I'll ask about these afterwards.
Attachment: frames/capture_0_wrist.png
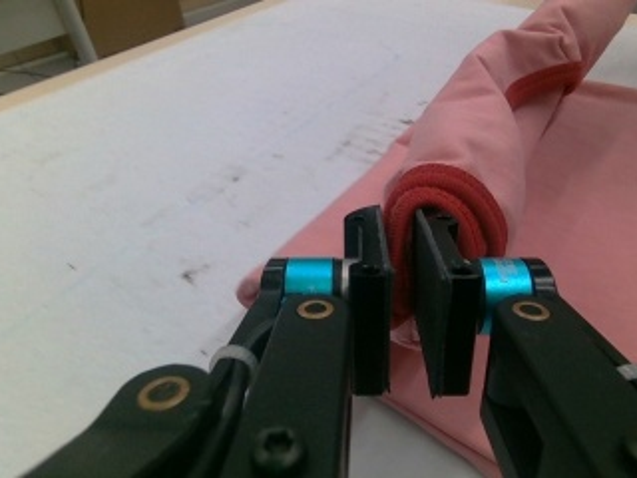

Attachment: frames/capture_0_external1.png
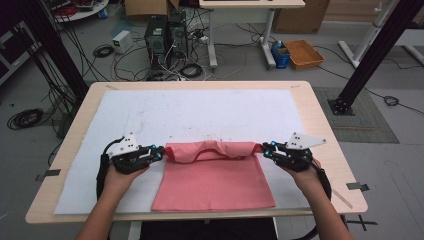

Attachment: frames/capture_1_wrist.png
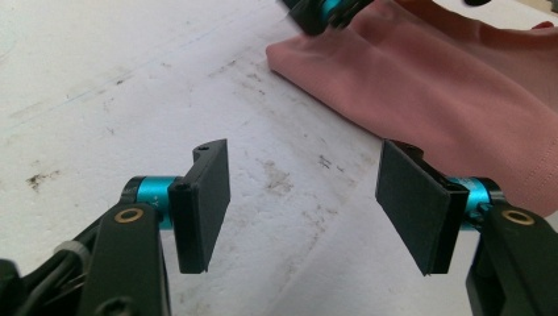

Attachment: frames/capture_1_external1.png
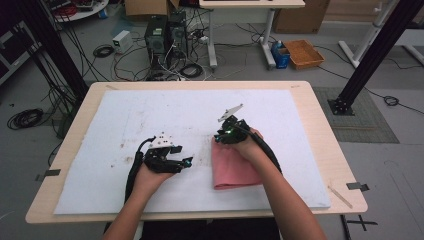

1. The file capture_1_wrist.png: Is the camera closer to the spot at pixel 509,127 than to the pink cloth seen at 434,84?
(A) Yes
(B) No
(A)
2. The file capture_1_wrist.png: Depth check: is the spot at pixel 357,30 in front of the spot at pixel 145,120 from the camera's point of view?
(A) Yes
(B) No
(B)
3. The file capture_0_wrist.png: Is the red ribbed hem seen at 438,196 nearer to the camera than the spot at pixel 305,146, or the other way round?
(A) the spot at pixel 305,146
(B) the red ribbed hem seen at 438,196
(B)
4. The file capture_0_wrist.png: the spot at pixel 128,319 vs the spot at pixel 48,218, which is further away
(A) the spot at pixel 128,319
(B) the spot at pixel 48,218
(B)
